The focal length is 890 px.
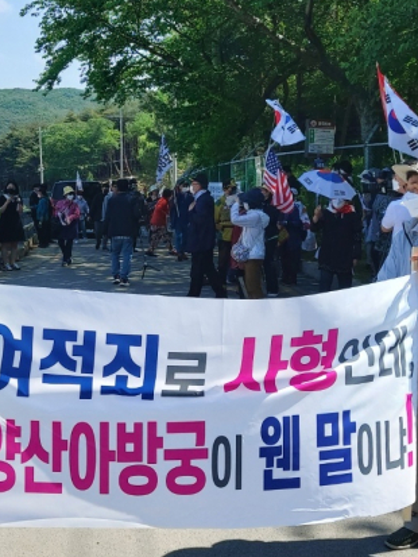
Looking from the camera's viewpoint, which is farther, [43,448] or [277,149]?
[277,149]

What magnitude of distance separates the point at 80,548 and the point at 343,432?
4.99 ft

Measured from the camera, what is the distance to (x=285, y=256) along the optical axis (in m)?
15.3

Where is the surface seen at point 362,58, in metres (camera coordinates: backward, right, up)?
(-15.17, 2.59, 3.74)

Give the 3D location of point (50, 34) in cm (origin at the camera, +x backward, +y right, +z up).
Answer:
(-2703, -489, 754)

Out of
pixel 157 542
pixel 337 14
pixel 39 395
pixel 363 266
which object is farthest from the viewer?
pixel 337 14

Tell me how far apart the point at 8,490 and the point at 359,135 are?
994 inches

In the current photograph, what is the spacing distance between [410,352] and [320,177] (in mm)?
8155

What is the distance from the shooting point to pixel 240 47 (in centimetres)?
2603

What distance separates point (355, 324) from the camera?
4200 mm

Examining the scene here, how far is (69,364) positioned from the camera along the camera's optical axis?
151 inches

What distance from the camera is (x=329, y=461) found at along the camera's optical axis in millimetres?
4081

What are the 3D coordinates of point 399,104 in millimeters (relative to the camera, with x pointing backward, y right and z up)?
(-9608, 2035, 1864)

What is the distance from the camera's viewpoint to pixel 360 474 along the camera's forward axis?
4.14m

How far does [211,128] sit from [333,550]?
967 inches

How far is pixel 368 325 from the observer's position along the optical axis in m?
4.23

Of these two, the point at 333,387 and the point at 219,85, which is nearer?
the point at 333,387

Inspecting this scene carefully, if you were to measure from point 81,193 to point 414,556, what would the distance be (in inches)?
971

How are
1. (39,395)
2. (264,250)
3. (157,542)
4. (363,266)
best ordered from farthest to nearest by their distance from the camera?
(363,266) > (264,250) > (157,542) > (39,395)

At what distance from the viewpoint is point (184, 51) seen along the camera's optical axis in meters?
26.7

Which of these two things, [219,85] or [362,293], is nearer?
[362,293]

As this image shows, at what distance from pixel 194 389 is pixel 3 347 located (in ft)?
2.78

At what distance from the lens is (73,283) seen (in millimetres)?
15320
